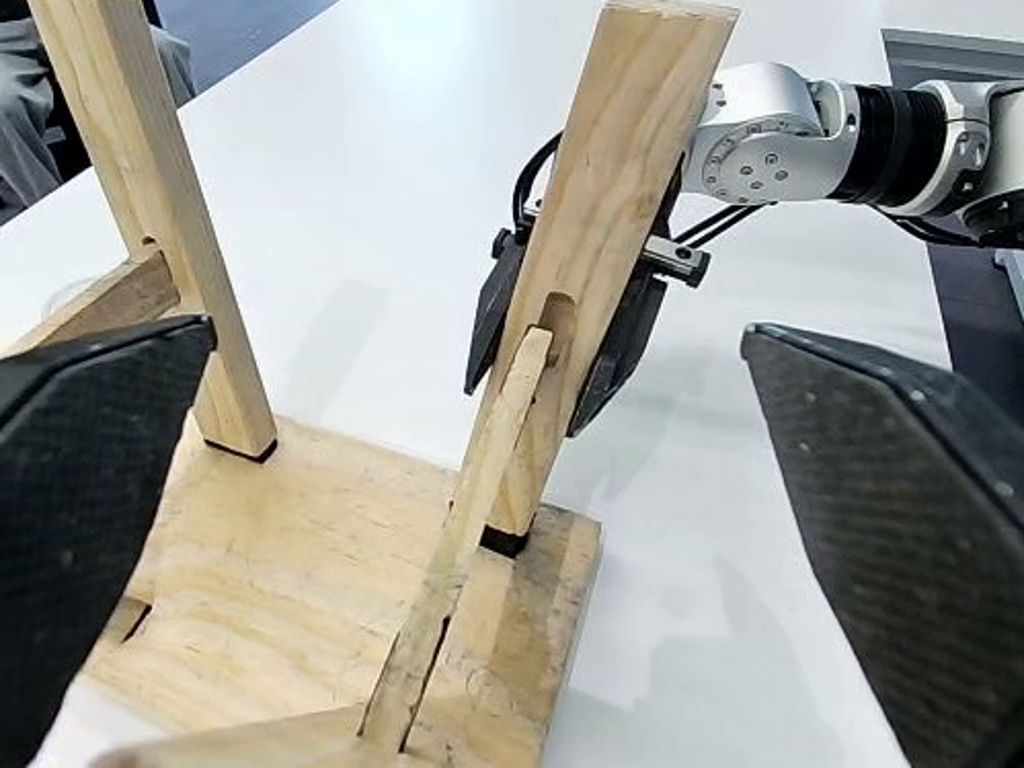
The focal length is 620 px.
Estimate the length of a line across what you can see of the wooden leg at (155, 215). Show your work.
Actual size ~ 3.4 cm
Edges: (121, 229), (201, 198)
Size in the image = sqrt((201 - 121)**2 + (229 - 198)**2) = 86 px
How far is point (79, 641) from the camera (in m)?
0.067
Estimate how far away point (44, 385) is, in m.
0.064
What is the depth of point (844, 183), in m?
0.299
